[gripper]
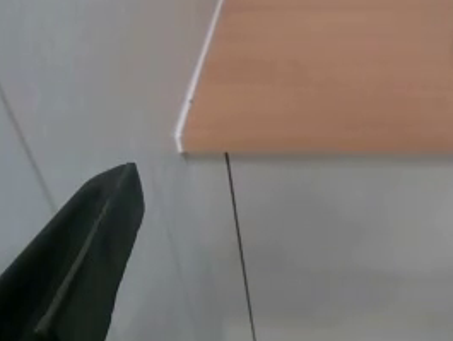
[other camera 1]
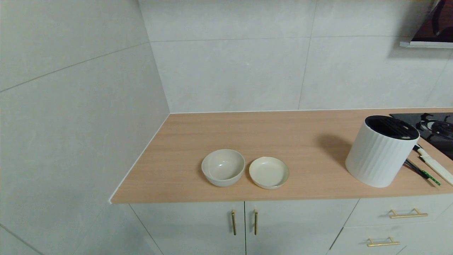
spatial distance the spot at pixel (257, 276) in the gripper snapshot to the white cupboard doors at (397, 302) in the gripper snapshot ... 16 cm
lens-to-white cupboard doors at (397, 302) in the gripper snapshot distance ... 57 cm
